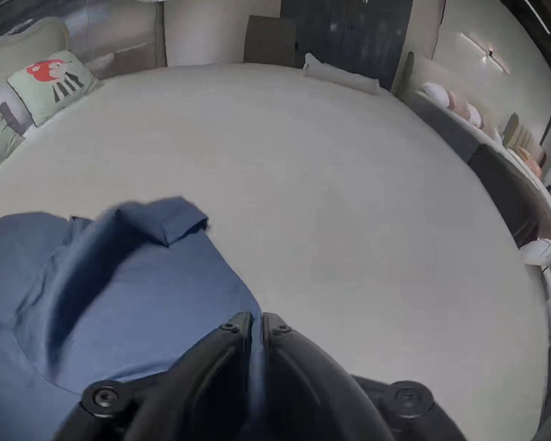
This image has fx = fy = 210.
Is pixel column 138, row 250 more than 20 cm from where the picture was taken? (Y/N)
N

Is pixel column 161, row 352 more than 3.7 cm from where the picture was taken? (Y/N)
Y

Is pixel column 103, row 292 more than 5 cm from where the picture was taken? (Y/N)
Y

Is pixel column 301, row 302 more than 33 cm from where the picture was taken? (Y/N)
N

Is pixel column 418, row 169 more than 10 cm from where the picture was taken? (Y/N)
Y

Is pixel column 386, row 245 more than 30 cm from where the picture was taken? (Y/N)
N

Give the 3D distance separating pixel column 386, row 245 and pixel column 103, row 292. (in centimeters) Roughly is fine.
About 24 cm.

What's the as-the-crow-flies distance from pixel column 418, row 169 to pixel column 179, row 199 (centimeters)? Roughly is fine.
Around 36 cm, point to point.

